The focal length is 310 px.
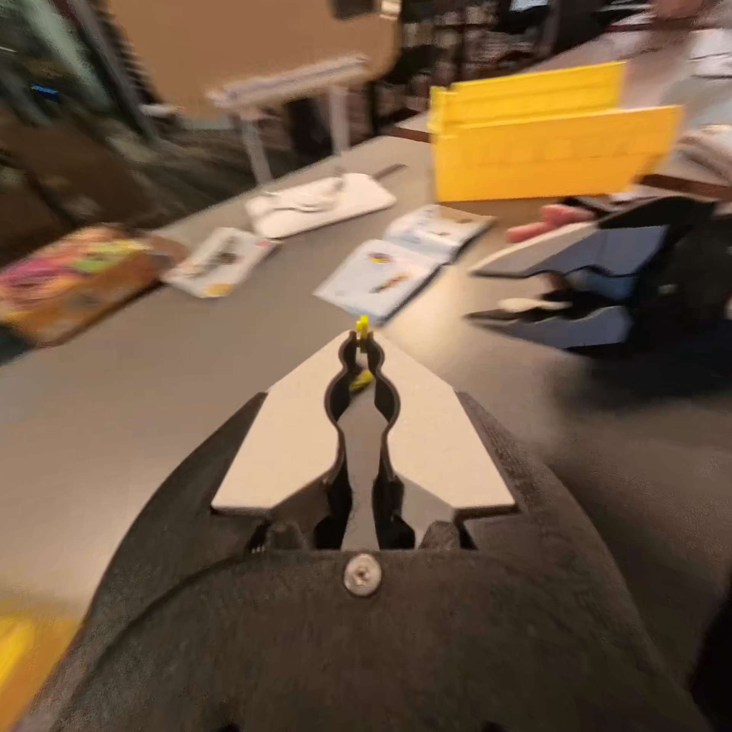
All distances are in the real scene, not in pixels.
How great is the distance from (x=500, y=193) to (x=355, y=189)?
0.811 feet

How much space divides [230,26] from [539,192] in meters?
0.450

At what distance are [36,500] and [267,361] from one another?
0.213 meters

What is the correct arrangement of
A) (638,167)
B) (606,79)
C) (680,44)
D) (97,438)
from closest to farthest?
(97,438) < (638,167) < (606,79) < (680,44)

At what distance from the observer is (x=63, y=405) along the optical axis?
310 mm

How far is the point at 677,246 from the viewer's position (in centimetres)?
16.9

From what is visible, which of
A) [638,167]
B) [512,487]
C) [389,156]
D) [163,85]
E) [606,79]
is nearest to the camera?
[512,487]

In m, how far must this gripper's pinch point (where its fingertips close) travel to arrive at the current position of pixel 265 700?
0.128

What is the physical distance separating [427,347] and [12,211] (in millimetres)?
2884

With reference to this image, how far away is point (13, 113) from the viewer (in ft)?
8.014

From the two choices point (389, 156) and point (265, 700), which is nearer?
point (265, 700)

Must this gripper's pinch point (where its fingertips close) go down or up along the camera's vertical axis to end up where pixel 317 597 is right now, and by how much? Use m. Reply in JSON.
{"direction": "down", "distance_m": 0.051}

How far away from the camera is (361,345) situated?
5.76 inches

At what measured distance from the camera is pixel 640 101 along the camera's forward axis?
26.07 inches

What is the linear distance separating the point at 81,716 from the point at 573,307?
0.798 feet

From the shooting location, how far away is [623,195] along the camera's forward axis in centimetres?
45.2

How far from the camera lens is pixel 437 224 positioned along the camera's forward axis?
43.2 cm

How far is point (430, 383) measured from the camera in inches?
3.95

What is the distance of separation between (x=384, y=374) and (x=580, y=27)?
251.3cm

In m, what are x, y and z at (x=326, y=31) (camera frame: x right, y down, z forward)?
(-0.051, -0.433, 0.398)

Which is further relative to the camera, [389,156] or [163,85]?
[389,156]

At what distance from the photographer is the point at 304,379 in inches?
4.00

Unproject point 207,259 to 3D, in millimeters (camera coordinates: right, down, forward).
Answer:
(-231, -156, 450)

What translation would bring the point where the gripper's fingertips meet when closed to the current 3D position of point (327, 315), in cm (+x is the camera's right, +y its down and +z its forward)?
(-4.5, -4.3, 20.3)

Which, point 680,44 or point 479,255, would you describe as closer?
point 479,255

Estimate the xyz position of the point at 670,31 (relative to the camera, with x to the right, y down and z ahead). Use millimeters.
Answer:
(1044, -1148, 1054)

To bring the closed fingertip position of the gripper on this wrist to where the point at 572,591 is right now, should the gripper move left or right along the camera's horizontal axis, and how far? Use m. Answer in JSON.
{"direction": "right", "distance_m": 0.035}
